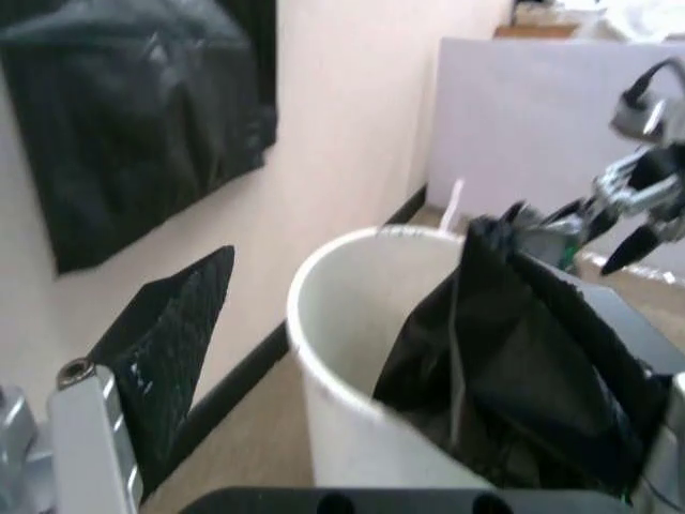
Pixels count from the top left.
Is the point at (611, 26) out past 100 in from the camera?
no
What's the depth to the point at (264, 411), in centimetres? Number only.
60.0
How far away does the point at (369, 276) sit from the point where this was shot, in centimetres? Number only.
45.7
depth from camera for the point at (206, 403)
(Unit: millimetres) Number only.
548
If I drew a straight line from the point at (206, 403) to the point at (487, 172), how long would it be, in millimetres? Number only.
964
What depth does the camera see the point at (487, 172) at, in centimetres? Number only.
111.2
